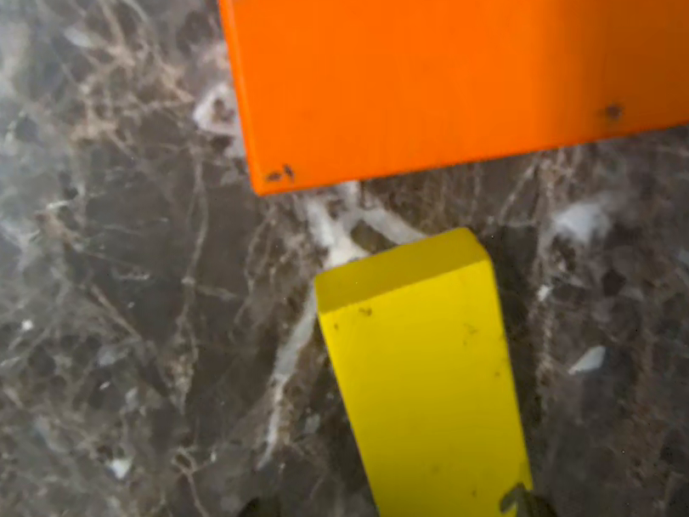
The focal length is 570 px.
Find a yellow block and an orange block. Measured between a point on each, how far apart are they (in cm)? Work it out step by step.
Yellow block: at (414, 334), depth ≈ 9.5 cm
Orange block: at (414, 61), depth ≈ 8.2 cm
Gap across the image ≈ 3.9 cm
Depth gap = 9.5 − 8.2 = 1.3 cm
Straight-line distance = √(gap across the image² + depth gap²) = √(3.9² + 1.3²) = 4.1 cm
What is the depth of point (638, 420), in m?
0.130
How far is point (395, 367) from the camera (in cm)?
9.6
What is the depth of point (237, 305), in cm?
10.3
